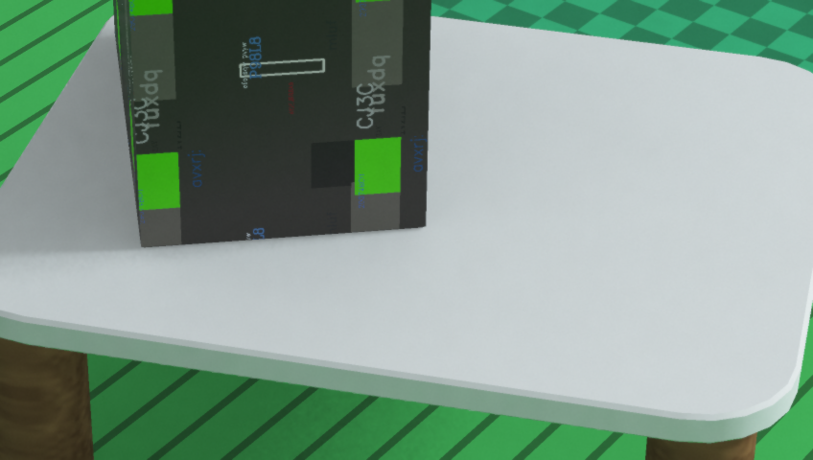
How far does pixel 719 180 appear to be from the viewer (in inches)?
26.04

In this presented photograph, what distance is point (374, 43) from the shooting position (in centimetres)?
61.1

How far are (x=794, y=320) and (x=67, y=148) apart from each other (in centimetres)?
18.6

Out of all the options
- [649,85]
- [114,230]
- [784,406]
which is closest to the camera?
[784,406]

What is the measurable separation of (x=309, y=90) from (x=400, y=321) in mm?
57

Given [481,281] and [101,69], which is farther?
[101,69]

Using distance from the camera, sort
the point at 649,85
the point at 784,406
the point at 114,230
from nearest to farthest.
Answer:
the point at 784,406 → the point at 114,230 → the point at 649,85

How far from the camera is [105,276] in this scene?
2.046ft

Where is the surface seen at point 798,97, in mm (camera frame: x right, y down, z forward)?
(101, -34, 695)

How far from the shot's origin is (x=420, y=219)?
0.640 metres

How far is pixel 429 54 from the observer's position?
61.4cm

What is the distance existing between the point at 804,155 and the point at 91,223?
17.8 centimetres

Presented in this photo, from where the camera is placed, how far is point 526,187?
2.157 ft

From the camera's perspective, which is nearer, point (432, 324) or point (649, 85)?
point (432, 324)

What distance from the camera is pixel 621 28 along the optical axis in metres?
2.732

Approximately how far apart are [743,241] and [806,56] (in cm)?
208.4

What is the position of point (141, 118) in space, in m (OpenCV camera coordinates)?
(-0.060, -0.025, 0.613)

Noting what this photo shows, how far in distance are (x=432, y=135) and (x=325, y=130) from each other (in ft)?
0.198

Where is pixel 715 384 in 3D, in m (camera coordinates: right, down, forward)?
(0.068, 0.034, 0.593)

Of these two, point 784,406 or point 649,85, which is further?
point 649,85

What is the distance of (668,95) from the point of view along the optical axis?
0.695 metres

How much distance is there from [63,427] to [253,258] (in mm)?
61

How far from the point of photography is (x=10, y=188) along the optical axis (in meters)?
0.654
